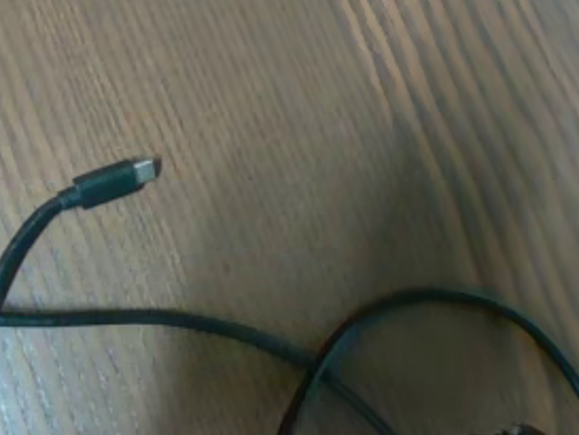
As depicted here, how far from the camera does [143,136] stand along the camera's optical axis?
238 mm

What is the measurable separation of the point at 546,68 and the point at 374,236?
10.3 cm

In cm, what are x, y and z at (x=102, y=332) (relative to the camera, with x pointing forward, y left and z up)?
(22.2, 6.2, -3.8)

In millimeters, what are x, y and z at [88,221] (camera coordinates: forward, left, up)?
(227, 69, -1)

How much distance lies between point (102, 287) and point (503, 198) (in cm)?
15.4

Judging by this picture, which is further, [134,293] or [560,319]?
[560,319]

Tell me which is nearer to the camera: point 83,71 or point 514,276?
point 83,71

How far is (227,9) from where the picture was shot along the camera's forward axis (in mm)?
256

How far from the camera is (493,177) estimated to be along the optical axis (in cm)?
27.5

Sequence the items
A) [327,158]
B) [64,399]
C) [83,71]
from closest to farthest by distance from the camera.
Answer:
[64,399], [83,71], [327,158]

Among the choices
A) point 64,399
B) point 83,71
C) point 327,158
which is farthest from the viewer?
point 327,158

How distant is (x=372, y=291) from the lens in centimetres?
25.2

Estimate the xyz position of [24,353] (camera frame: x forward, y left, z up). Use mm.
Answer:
(213, 86, -44)

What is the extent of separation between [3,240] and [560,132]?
0.708 ft

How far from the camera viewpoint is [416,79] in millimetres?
274

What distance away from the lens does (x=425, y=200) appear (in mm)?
265

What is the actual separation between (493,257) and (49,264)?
16.1cm

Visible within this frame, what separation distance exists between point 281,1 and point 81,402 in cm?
16.2

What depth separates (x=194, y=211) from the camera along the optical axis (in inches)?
9.39

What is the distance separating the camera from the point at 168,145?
24.0 centimetres

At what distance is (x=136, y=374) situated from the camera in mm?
223
